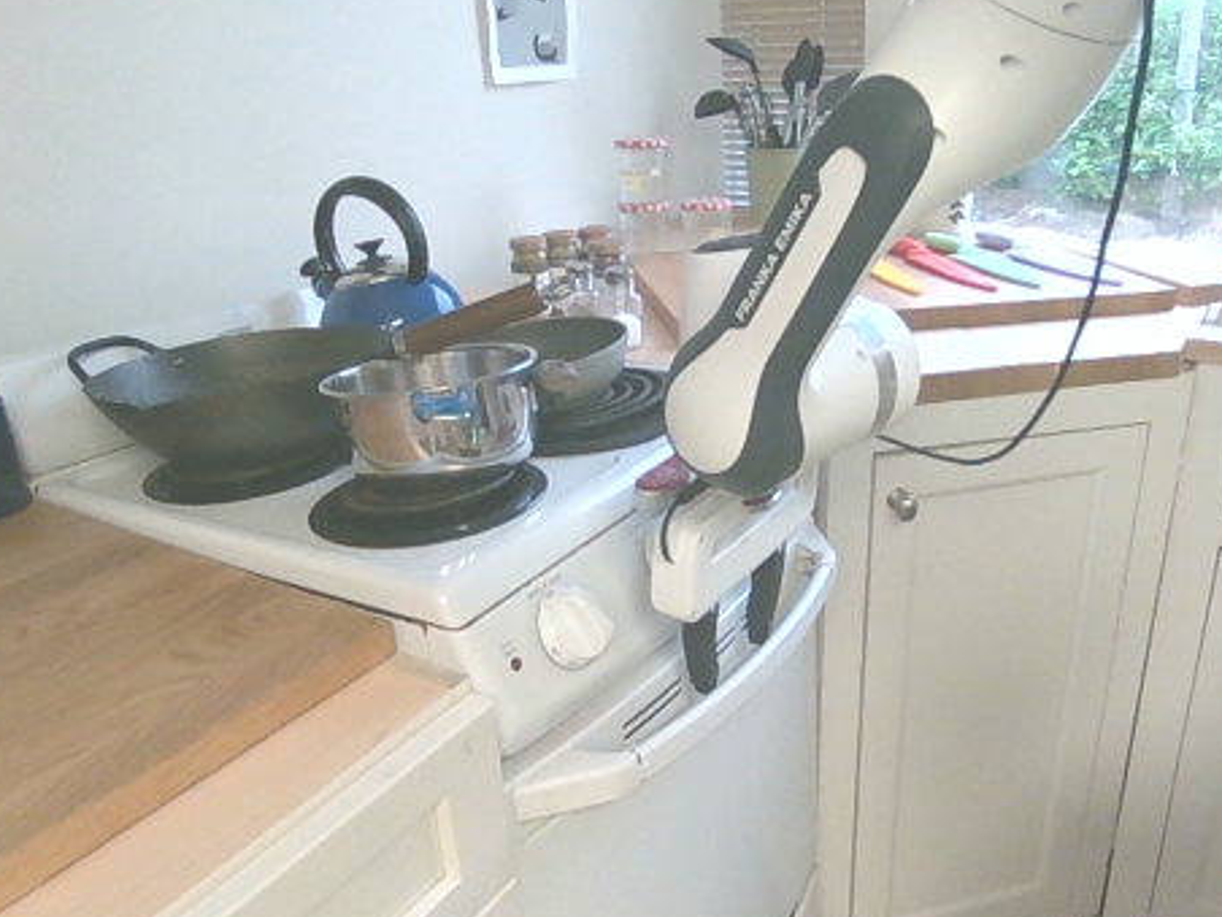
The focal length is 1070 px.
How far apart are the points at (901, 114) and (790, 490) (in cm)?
38.3
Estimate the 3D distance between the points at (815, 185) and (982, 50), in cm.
10.2
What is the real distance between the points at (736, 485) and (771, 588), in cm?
25.5
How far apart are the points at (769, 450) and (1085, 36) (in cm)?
26.1
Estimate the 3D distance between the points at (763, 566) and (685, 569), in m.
0.152
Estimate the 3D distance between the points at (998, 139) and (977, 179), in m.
0.022
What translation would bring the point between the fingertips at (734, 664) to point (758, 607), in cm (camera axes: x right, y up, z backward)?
2.2, 4.5, -1.6
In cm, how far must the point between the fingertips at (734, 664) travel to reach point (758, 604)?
5.4
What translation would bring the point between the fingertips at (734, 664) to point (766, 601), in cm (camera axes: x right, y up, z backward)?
2.8, 5.0, -0.9
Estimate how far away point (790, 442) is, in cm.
61.2
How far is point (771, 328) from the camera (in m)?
0.595
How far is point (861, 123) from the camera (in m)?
0.540
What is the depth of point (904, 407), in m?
0.697
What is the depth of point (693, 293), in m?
0.725
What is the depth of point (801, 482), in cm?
87.0
